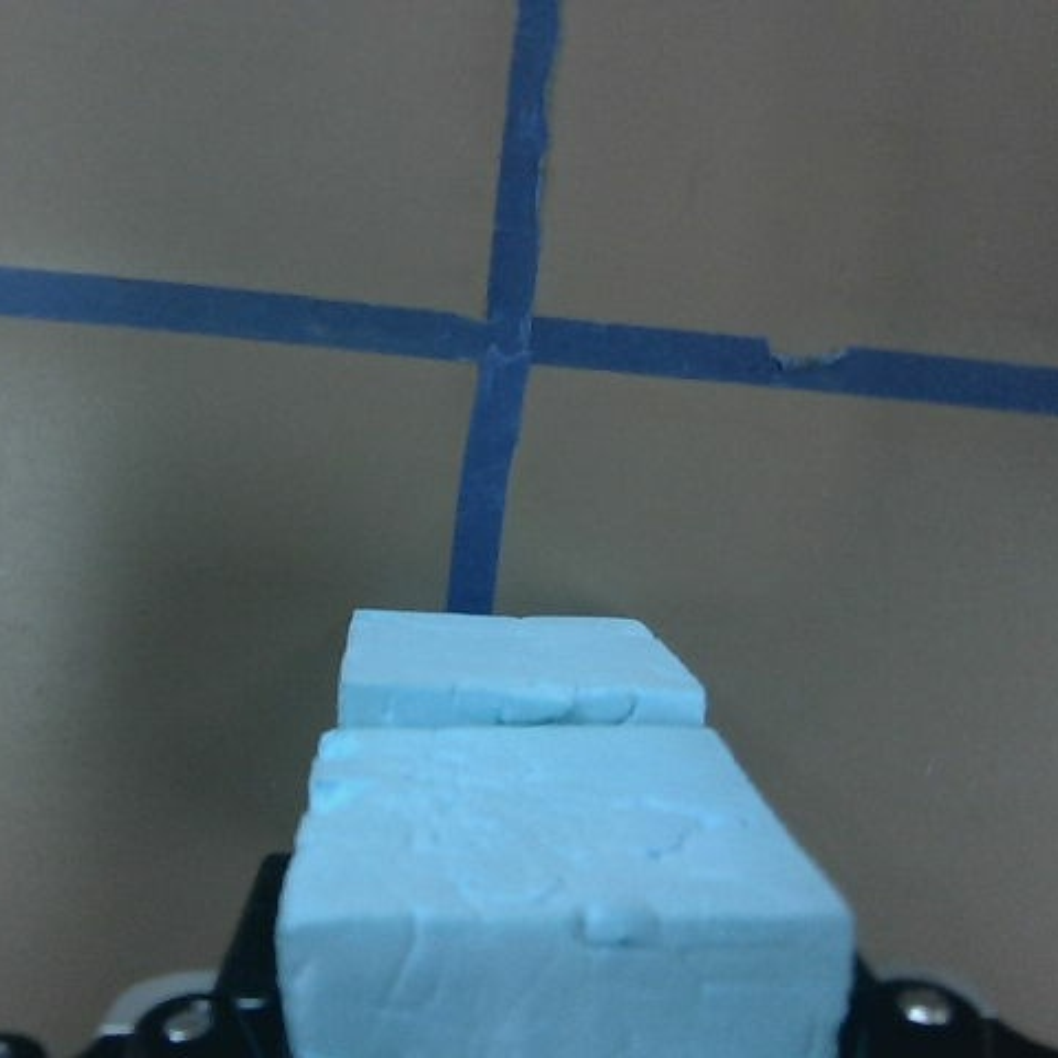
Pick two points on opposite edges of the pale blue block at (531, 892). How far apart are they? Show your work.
Real span: about 6.2 cm
Endpoints: (285, 892), (834, 892)
Span in the image = 834 - 285 = 549 px
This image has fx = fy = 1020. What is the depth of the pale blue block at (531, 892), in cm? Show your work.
Depth = focal length * real span / span in the image = 1020 * 6.2 / 549 = 11.5 cm
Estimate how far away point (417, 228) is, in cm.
20.9
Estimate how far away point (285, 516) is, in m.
0.216
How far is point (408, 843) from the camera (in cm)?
12.5
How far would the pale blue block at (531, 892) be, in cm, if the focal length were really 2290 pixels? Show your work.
Depth = focal length * real span / span in the image = 2290 * 6.2 / 549 = 25.9 cm
